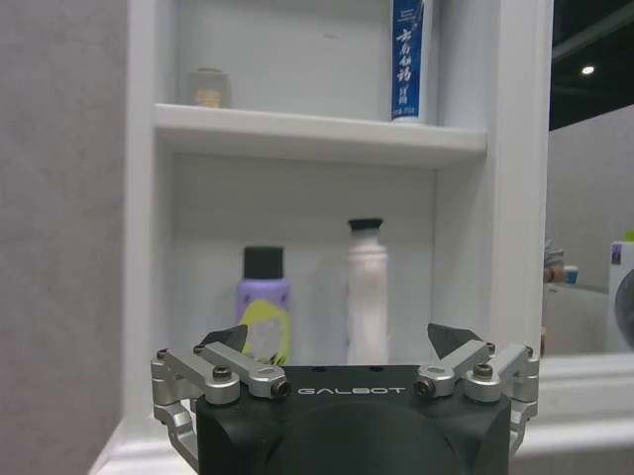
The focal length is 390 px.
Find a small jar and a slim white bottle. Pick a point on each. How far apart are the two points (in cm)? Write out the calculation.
Small jar: at (206, 87), depth ≈ 31.3 cm
Slim white bottle: at (368, 296), depth ≈ 32.4 cm
Gap in the image plane ≈ 21.5 cm
Depth gap = 32.4 - 31.3 = 1.1 cm
Total distance = sqrt(gap in the image plane^2 + depth gap^2) = sqrt(21.5^2 + 1.1^2) = 21.5 cm
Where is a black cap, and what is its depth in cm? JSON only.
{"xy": [264, 262], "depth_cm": 31.0}
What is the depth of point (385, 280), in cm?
32.9
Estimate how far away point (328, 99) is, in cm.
36.7
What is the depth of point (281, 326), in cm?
30.6
